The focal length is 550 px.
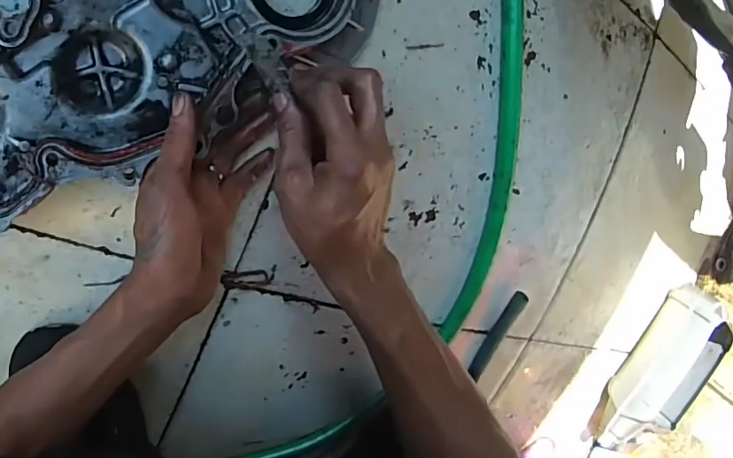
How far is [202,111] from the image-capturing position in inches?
13.39

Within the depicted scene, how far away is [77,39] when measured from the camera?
30.1 cm

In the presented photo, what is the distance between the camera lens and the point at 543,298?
0.642 m

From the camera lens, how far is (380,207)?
0.356 m

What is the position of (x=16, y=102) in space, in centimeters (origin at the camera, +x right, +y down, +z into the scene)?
(-21.6, -7.7, 28.2)

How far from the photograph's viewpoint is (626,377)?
0.787 meters

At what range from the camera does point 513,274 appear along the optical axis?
0.595 metres

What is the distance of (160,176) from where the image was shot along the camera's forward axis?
1.000 feet

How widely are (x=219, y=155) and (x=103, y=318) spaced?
0.145 meters

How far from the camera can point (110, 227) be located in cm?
37.6

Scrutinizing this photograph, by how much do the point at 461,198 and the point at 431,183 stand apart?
0.042 meters

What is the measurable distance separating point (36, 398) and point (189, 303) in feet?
0.376

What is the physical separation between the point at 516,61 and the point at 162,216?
337mm

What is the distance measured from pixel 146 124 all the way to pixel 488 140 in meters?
0.314

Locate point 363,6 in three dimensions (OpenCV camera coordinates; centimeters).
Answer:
(0.3, -16.7, 39.2)

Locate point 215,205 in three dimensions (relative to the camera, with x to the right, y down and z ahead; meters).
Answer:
(-0.106, -0.016, 0.373)

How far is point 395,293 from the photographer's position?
36.7cm
